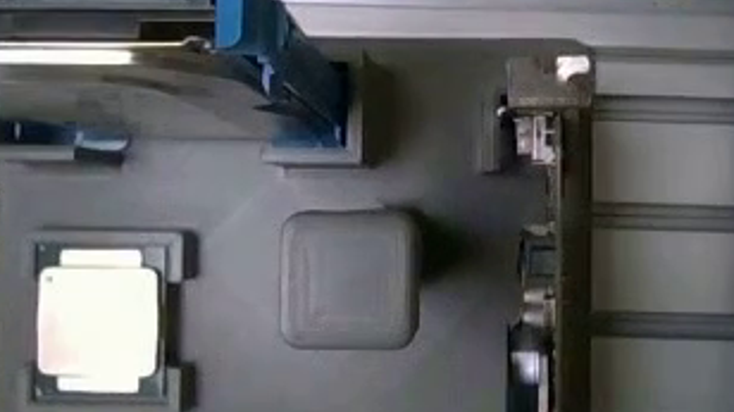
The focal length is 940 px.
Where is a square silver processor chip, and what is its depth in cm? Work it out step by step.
Position in the image: (98, 313)
Edges: (36, 323), (158, 323)
Size in the image = 158 - 36 = 122 px
Real size ~ 4.2 cm
Distance from the camera = focal length * real size / size in the image = 940 * 4.2 / 122 = 32.4 cm
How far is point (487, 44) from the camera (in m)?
0.341
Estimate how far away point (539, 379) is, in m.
0.264
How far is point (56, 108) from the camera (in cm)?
26.4
